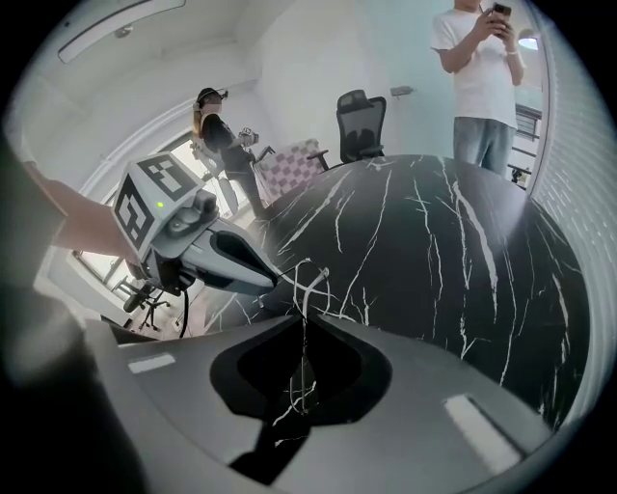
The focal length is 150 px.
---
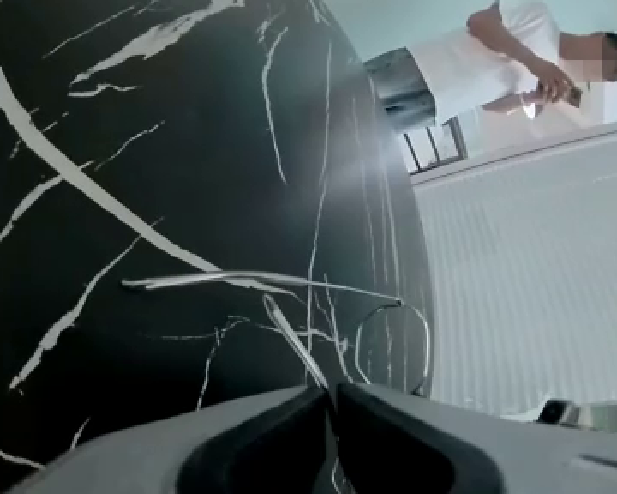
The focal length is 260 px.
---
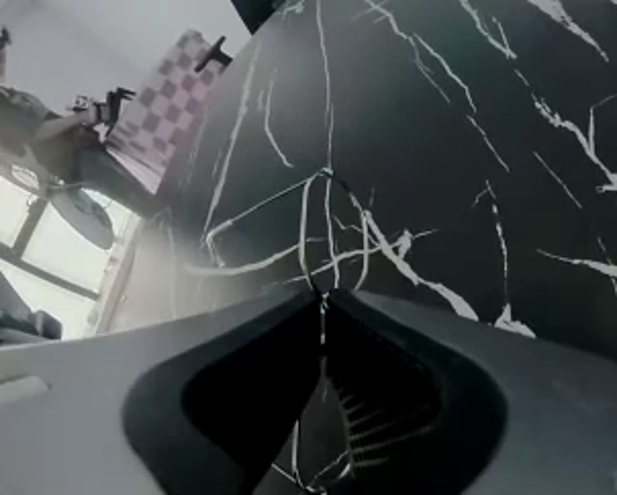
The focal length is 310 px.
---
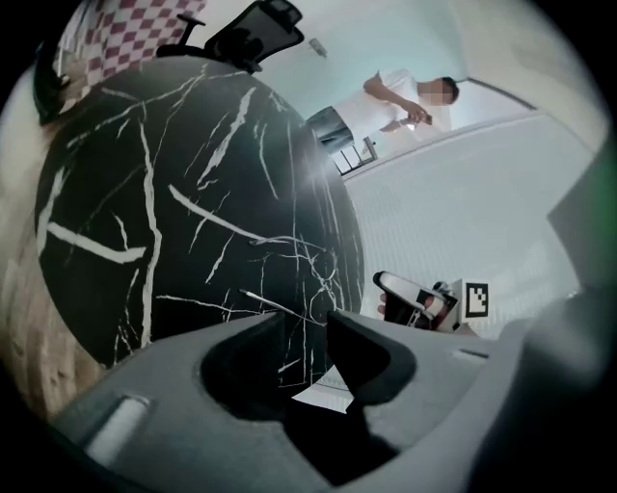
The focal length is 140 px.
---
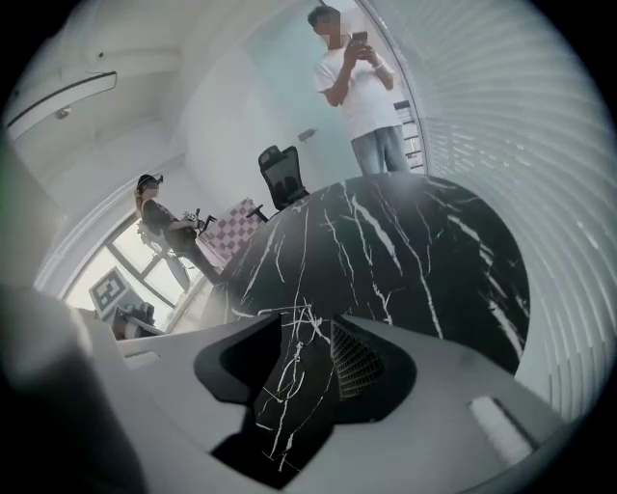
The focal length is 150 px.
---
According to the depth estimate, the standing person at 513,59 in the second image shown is 27.0 inches from the camera.
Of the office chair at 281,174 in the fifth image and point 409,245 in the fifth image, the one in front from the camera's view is point 409,245 in the fifth image.
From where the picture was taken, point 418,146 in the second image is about 83.7 inches away.
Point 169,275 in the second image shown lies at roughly 4.0 inches from the camera.
